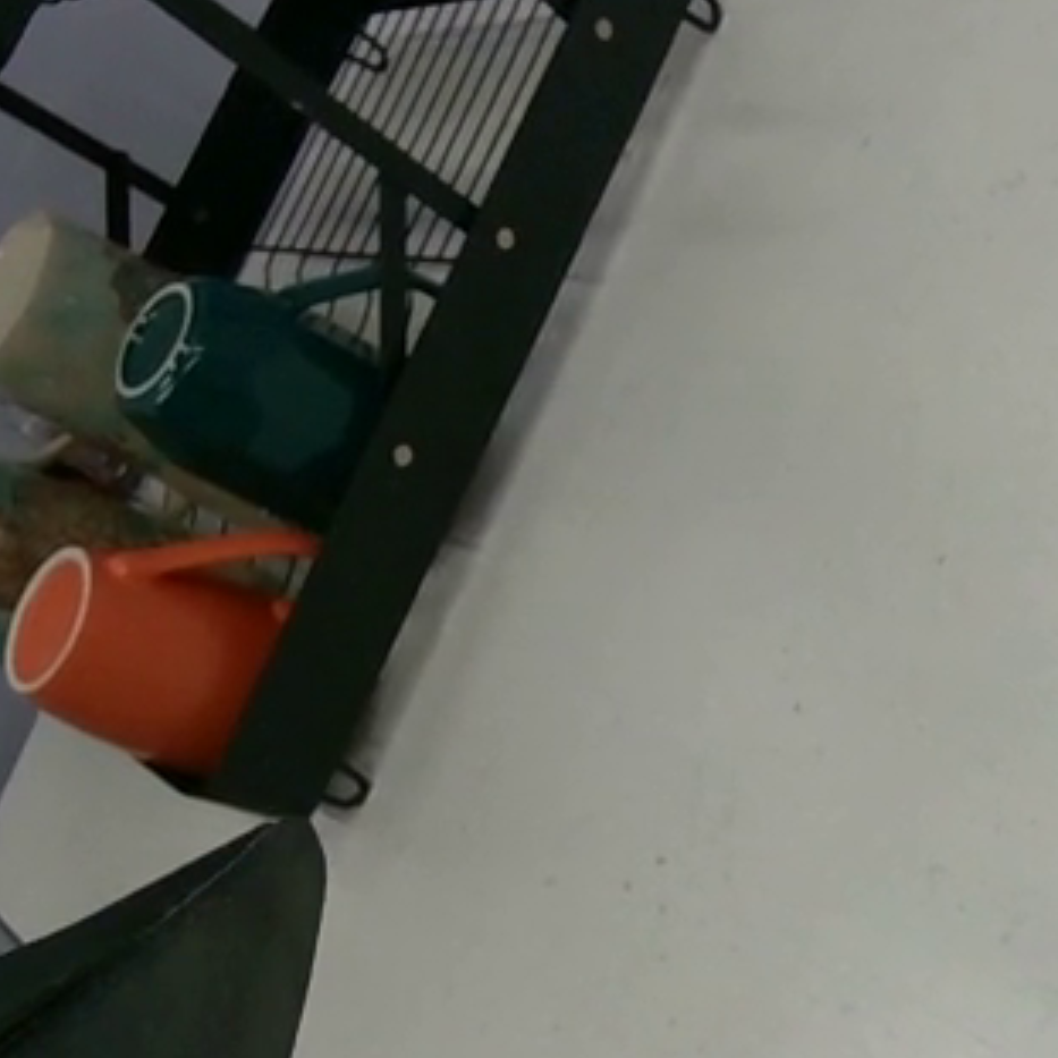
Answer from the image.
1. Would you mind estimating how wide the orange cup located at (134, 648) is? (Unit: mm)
Best guess: 87 millimeters.
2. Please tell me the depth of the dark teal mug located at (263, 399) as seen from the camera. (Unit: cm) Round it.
I'd say 49 centimeters.
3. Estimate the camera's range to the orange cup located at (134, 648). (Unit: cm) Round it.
I'd estimate 48 centimeters.
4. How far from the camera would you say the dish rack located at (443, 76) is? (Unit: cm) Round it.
About 69 centimeters.
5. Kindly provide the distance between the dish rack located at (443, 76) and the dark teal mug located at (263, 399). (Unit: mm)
About 288 millimeters, straight-line.
